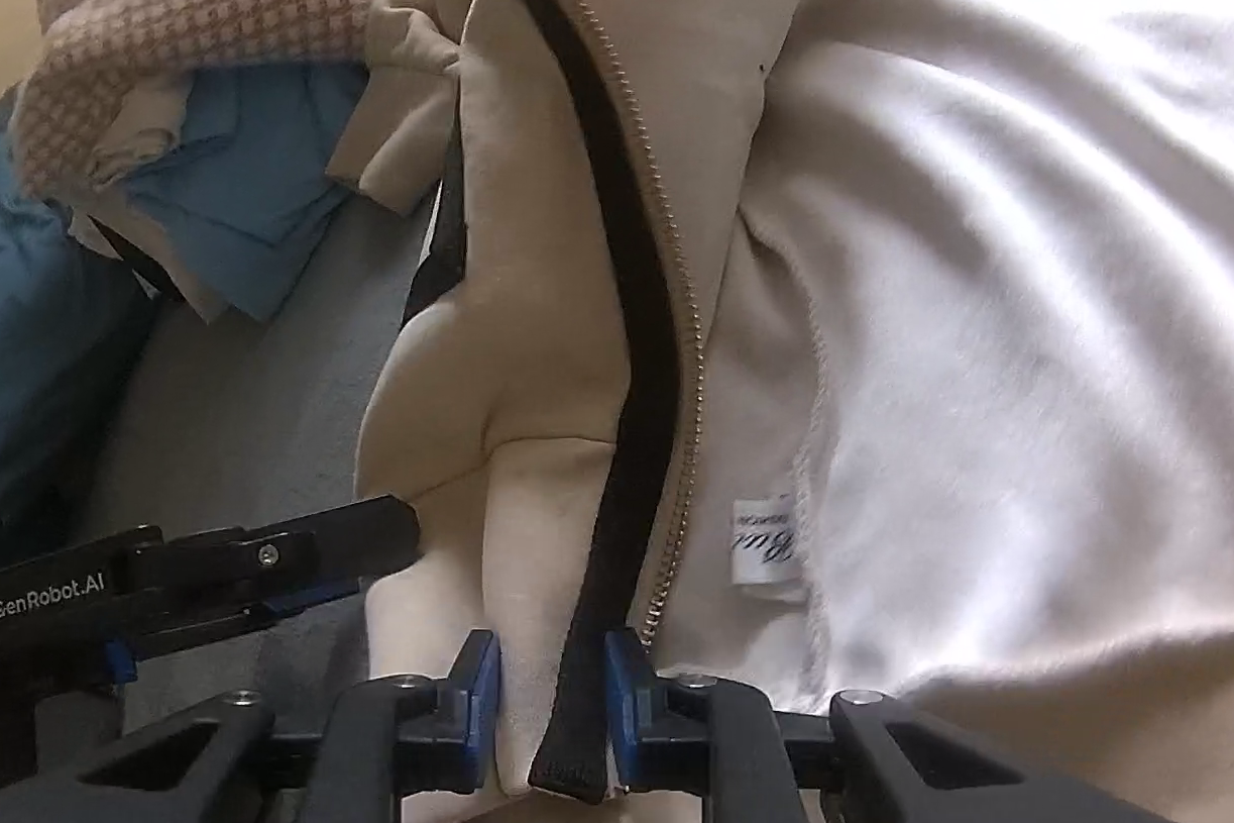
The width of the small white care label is 1.5 cm.
